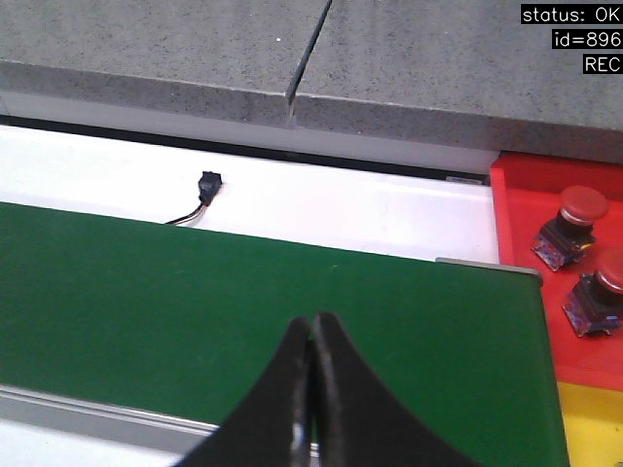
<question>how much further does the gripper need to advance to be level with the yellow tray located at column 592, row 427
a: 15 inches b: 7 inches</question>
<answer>b</answer>
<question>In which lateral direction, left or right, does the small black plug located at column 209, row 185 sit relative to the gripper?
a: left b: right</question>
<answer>a</answer>
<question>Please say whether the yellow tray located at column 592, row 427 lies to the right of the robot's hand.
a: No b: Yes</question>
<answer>b</answer>
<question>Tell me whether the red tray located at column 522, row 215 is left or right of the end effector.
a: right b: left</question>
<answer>a</answer>
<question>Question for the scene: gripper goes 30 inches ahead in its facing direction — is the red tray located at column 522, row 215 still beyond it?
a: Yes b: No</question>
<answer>b</answer>
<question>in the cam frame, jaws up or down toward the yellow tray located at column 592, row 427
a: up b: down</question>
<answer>b</answer>
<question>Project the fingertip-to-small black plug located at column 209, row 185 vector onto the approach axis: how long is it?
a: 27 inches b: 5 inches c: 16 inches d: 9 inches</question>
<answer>c</answer>
